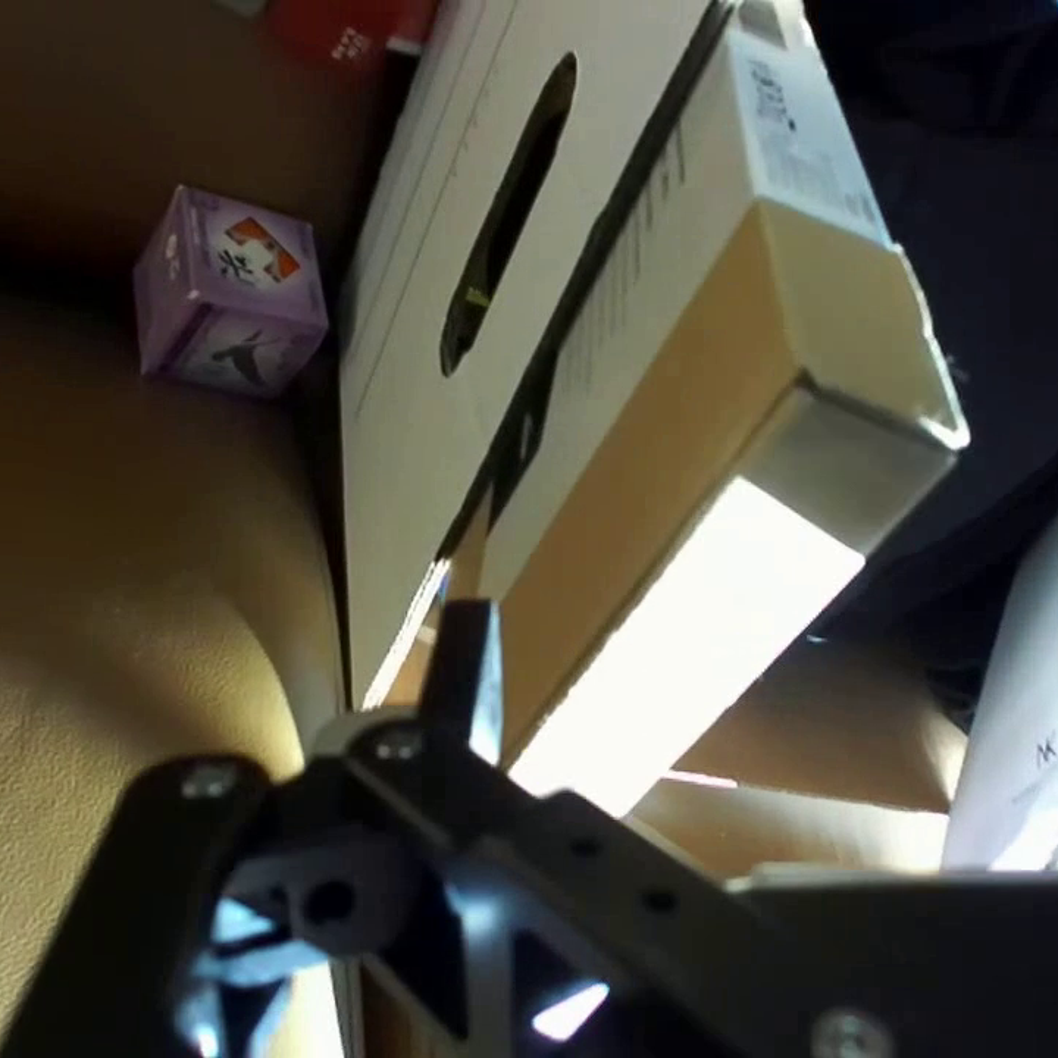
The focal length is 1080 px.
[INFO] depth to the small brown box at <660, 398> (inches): 7.5
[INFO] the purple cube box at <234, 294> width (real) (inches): 3.5
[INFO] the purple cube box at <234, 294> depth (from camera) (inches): 17.6
